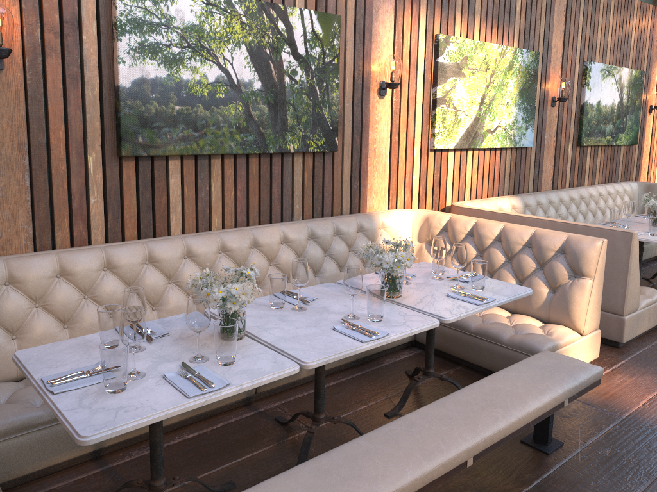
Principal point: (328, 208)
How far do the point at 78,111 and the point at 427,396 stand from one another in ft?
8.35

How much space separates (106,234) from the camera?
10.9 ft

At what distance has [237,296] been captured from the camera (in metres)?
2.19

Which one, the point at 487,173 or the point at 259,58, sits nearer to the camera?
the point at 259,58

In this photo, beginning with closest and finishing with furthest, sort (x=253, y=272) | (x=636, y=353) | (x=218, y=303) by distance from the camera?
(x=218, y=303), (x=253, y=272), (x=636, y=353)

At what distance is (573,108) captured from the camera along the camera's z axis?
667cm

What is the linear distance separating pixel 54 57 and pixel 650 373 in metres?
4.05

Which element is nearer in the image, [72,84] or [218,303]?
[218,303]

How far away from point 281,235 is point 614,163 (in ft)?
18.4

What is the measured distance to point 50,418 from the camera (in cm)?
246

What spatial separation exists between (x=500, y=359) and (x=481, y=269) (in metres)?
0.75

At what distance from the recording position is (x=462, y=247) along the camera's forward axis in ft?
10.1

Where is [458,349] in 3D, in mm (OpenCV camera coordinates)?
(846, 924, 3697)

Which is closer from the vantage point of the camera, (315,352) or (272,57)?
(315,352)

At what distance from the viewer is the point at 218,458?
104 inches

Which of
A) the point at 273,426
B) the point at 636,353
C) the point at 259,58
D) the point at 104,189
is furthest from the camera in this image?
the point at 636,353

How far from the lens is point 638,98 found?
769 centimetres

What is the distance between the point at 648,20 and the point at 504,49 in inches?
140

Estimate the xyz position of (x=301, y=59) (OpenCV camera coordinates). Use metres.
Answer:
(-0.19, -1.03, 3.96)

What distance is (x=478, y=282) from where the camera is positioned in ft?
10.1

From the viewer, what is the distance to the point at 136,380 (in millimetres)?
1953

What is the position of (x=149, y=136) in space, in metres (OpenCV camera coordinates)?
(-1.05, -0.42, 3.33)

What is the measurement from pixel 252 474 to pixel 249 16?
8.79 feet
